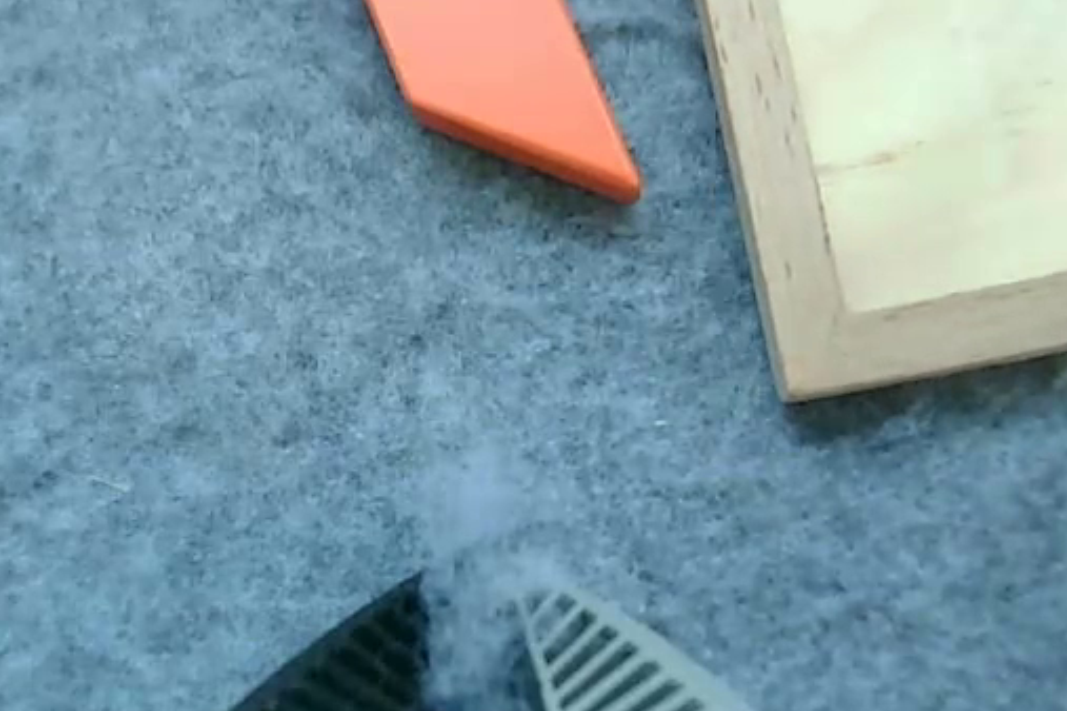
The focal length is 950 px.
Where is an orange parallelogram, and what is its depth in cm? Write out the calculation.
Location: (489, 59)
Edge pixels: (402, 91), (571, 20)
Span in the image = sqrt((571 - 402)^2 + (91 - 20)^2) = 183 px
Physical span ≈ 2.4 cm
Depth = focal length * physical span / span in the image = 950 * 2.4 / 183 = 12.5 cm
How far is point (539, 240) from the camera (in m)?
0.135
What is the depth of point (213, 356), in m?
0.139
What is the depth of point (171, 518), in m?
0.138
